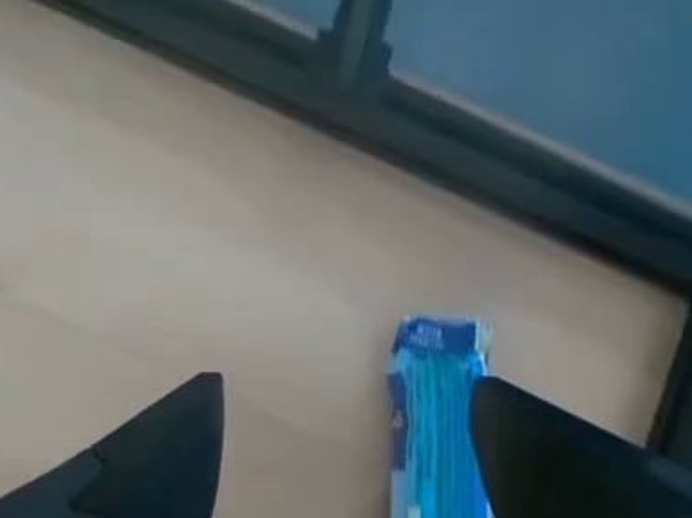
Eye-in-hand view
* **offset from gripper axis to the blue bar at 432,470:** right: 1.2 inches, then down: 1.9 inches
* **fingertips to the blue bar at 432,470 along approach axis:** 2.0 inches
